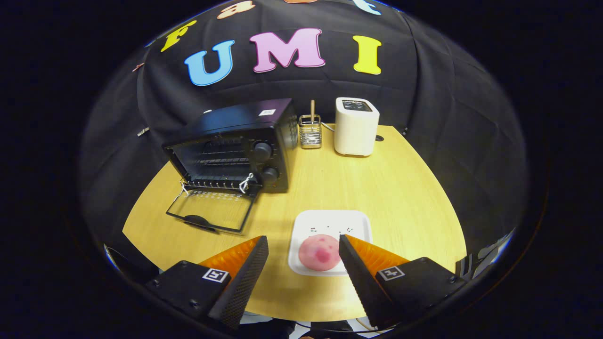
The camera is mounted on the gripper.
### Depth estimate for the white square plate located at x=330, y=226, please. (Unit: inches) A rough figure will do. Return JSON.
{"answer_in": 11}

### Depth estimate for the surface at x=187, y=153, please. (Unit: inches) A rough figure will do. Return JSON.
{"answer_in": 14}

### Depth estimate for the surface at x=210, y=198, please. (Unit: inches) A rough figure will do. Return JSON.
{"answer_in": 14}

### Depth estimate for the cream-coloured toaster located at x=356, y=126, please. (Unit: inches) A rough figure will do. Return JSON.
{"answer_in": 16}

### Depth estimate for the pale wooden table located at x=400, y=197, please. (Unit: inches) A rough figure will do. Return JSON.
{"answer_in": 13}

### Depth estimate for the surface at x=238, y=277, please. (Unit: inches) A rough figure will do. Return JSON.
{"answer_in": 3}

